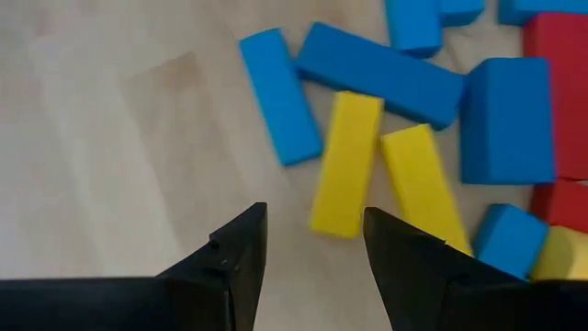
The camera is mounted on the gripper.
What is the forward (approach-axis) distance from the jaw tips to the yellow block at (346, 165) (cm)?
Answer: 4.8 cm
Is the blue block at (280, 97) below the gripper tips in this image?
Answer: no
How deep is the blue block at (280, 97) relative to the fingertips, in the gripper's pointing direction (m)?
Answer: 0.066 m
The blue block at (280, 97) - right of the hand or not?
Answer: no
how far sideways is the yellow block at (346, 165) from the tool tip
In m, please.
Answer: right: 0.016 m
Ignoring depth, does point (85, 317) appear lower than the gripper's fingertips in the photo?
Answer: yes
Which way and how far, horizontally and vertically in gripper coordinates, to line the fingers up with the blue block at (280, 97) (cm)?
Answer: left: 1.9 cm, up: 3.7 cm
